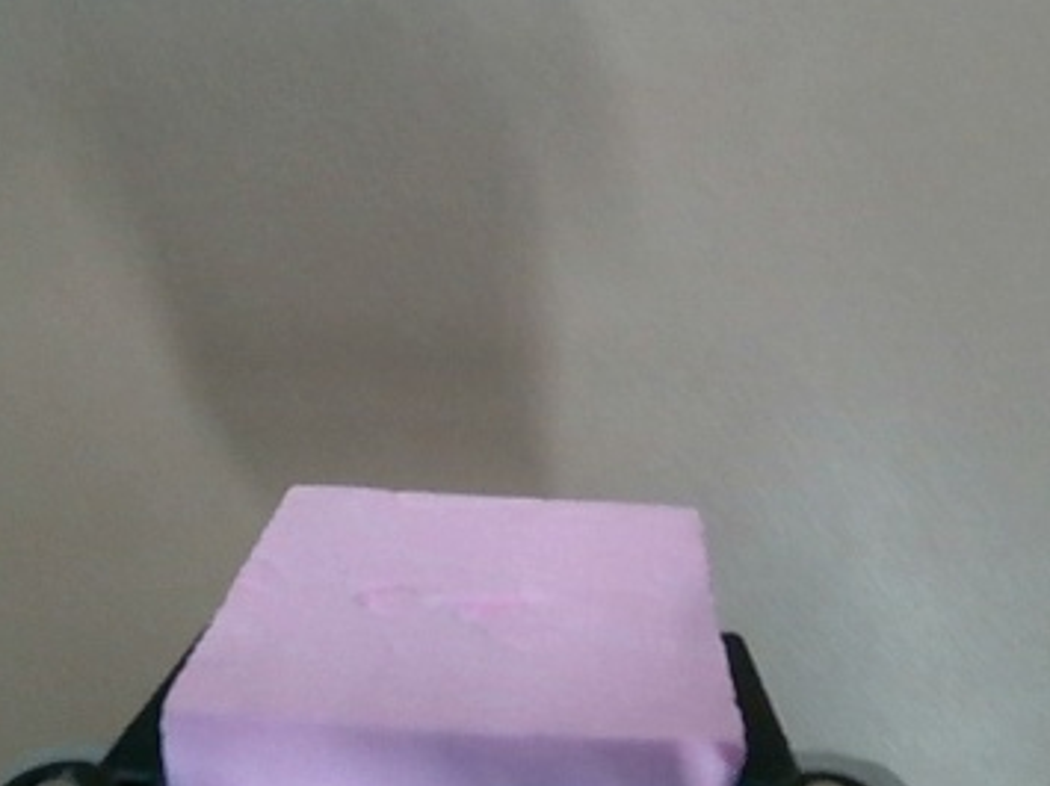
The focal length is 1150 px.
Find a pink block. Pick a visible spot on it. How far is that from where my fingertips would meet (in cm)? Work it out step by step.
Where the fingertips would meet: at (472, 720), depth ≈ 16.4 cm
Pink block: at (454, 746), depth ≈ 11.4 cm
Forward = object depth - fingertip depth = 11.4 - 16.4 = -5.0 cm
Right of the fingertips ≈ 0.1 cm
Down from the fingertips ≈ -1.6 cm
Total distance = sqrt(forward^2 + right^2 + down^2) = sqrt((-5.0)^2 + 0.1^2 + (-1.6)^2) = 5.3 cm
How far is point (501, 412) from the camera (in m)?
0.25
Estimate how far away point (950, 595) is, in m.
0.26
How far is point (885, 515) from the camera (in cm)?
25.2
